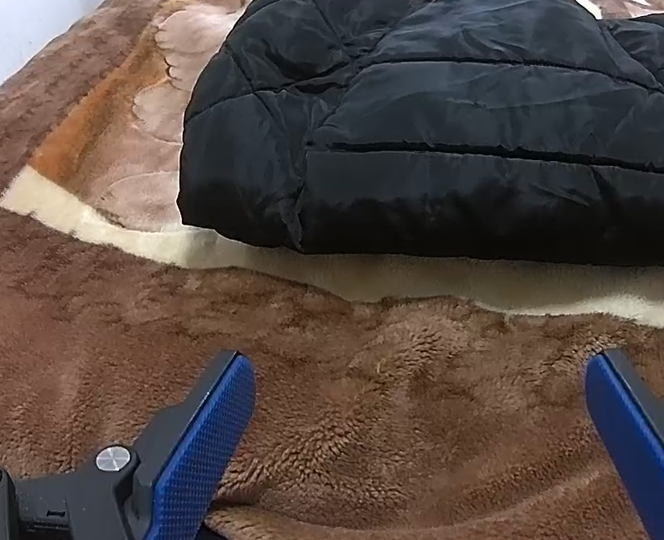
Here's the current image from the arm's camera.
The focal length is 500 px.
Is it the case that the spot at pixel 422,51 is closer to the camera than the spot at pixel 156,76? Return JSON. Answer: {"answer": true}
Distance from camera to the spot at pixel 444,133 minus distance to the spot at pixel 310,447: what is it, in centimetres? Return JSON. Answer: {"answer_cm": 4.3}
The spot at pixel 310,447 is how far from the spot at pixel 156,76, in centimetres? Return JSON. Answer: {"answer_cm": 49.8}
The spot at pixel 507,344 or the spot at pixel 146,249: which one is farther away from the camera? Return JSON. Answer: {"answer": "spot at pixel 146,249"}
